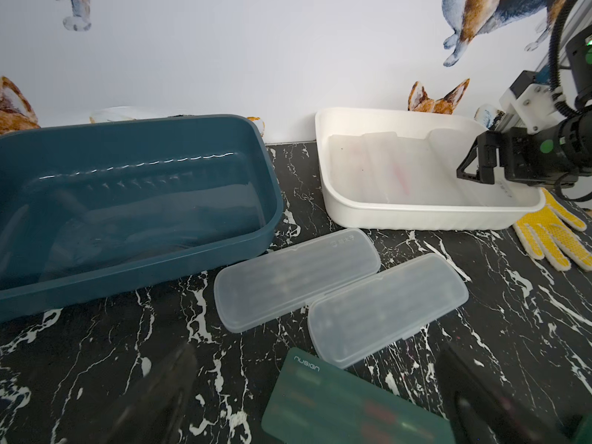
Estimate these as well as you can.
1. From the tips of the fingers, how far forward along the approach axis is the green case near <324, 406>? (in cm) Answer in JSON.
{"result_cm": 6.9}
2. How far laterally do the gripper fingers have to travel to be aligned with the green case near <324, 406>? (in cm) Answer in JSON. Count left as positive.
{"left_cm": -0.6}
